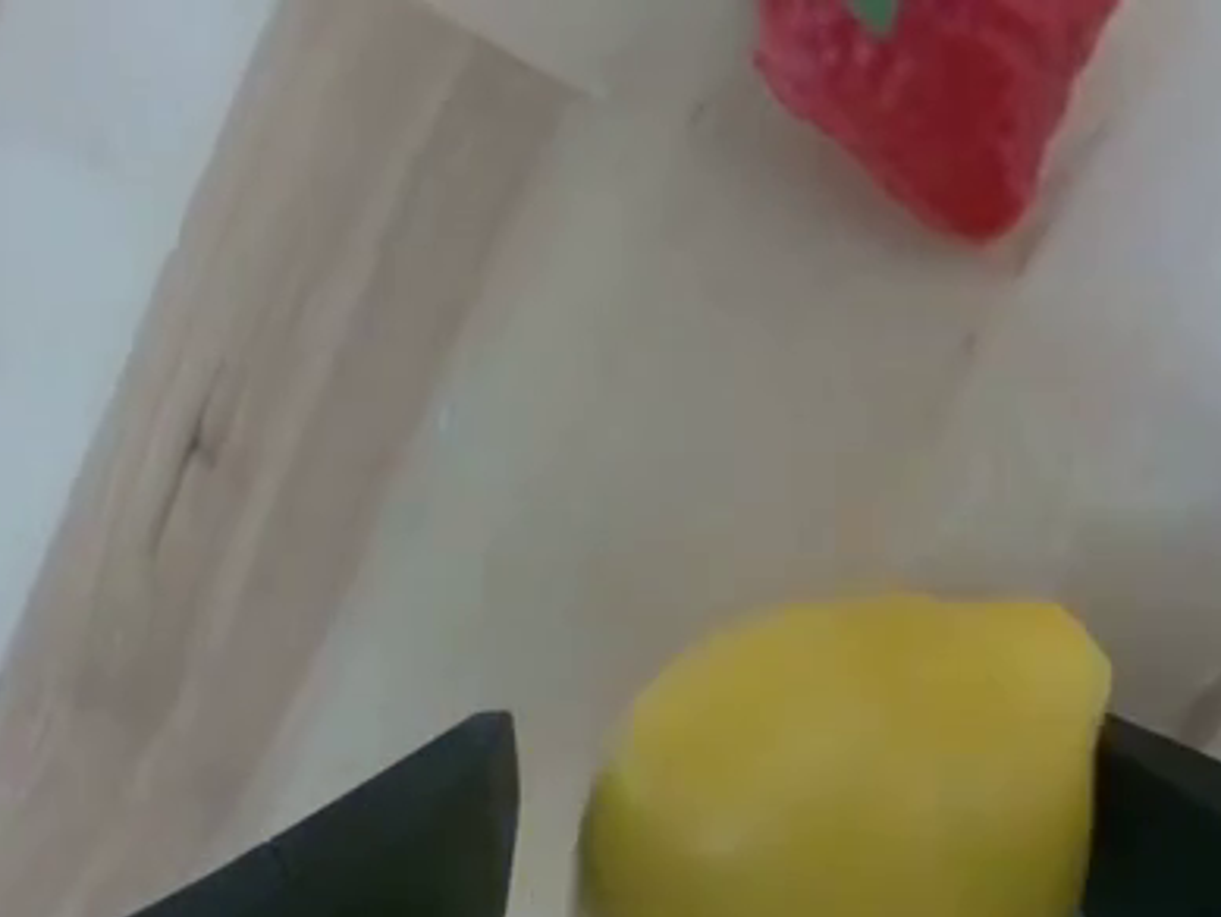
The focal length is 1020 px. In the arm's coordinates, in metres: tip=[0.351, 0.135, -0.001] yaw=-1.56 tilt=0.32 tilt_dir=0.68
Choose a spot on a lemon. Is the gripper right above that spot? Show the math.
Lemon: pixel (839, 833)
Going straight down, the gripper lands at: (787, 741)
Gap right in the image ~ 0.007 m
Gap up in the image ~ -0.001 m
Image right, in the arm's axes = (cos(yaw), sin(yaw)) = (cos(-1.56), sin(-1.56)) = (0.011, -1.000)
Image up, in the arm's axes = (-sin(yaw), cos(yaw)) = (1.000, 0.011)
Move = gap right * image right + gap up * image up = 0.007 * (0.011, -1.000) + (-0.001) * (1.000, 0.011) = (-0.001, -0.007) m
Goal = tip + move = (0.351, 0.135) + (-0.001, -0.007) = (0.350, 0.128) m
Distance to move = sqrt((-0.001)**2 + (-0.007)**2) = 0.007 m
Lined up (within 0.02 m)? 0.007 < 0.02, so yes
